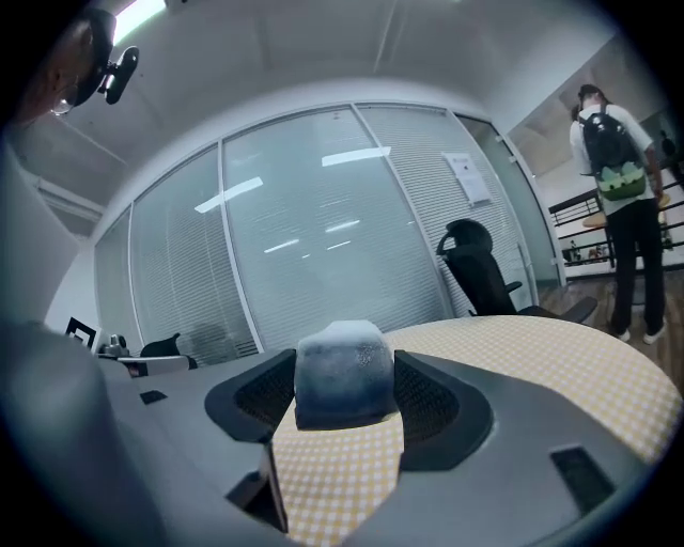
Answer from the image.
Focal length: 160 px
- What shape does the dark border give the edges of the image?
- A rounded, fisheye-like shape
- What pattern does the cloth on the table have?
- It has a small yellow and white checked pattern.
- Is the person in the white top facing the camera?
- No, facing away
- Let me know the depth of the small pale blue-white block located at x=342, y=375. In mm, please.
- 86 millimeters
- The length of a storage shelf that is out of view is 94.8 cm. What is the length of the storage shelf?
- 94.8 cm
